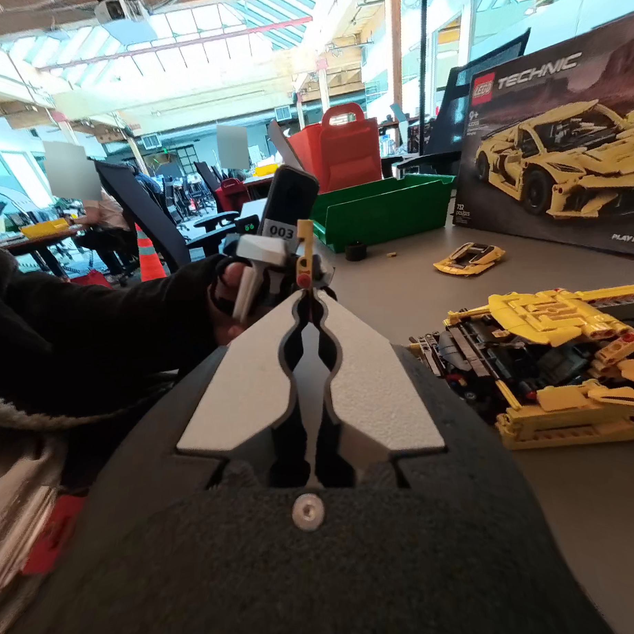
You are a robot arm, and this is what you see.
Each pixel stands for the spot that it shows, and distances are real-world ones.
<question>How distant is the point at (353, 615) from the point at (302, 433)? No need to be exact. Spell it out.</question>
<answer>eight inches</answer>
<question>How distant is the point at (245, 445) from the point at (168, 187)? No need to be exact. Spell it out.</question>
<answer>two hundred seventeen inches</answer>
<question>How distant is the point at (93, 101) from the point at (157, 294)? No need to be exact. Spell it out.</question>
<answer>two hundred seventy-eight inches</answer>
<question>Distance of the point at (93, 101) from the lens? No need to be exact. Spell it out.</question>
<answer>one hundred ninety-three inches</answer>
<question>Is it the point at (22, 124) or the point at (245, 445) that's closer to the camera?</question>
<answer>the point at (245, 445)</answer>
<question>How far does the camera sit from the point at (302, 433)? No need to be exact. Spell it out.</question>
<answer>nine inches</answer>
